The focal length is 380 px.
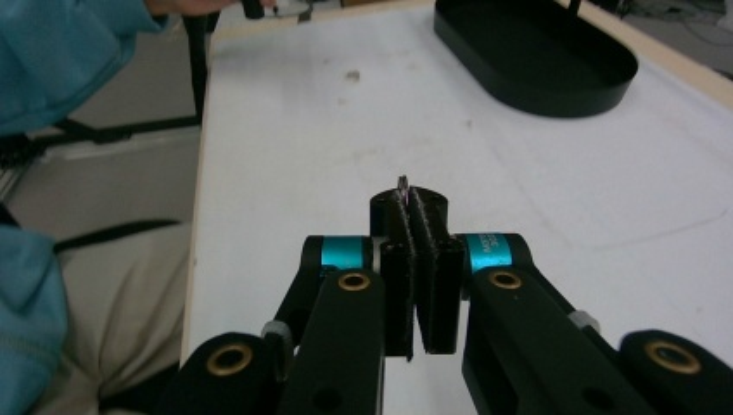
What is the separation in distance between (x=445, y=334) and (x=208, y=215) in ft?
0.886

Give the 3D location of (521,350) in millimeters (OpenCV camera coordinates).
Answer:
(22, 20, 53)

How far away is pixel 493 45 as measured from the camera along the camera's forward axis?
0.477m

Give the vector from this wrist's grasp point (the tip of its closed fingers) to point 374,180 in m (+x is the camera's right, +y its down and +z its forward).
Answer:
(-0.002, -0.029, 0.211)

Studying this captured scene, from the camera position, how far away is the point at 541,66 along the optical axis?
17.16 inches

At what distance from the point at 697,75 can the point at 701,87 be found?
0.121ft

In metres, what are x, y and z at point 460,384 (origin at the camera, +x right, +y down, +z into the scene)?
(0.053, 0.100, 0.210)

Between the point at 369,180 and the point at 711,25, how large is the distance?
2405 millimetres

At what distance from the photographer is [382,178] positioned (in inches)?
12.79

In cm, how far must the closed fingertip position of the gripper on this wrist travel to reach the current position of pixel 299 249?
18.0

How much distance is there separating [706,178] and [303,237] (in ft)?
1.071

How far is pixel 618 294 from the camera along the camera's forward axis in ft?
0.786

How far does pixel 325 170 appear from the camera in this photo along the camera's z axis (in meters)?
0.337

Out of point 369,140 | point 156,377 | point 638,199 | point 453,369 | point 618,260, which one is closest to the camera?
point 453,369

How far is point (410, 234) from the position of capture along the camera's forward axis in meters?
0.094

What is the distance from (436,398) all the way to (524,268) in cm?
15.6

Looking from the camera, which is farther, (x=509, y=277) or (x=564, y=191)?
(x=564, y=191)

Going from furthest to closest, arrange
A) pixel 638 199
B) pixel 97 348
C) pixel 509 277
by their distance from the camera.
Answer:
1. pixel 97 348
2. pixel 638 199
3. pixel 509 277

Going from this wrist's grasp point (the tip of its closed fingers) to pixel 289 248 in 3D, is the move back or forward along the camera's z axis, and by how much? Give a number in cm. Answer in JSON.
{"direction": "forward", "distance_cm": 17.0}

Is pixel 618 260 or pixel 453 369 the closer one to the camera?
pixel 453 369

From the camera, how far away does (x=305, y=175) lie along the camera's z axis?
0.334 metres

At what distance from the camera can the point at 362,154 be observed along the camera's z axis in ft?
1.141

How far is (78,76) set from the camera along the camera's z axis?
0.406m

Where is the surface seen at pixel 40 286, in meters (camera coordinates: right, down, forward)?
(-0.360, 0.088, 0.413)

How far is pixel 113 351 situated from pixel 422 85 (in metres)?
0.472

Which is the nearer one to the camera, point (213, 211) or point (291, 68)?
point (213, 211)

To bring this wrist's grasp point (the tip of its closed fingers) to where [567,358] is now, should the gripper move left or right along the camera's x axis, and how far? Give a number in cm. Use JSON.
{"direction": "right", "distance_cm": 1.9}
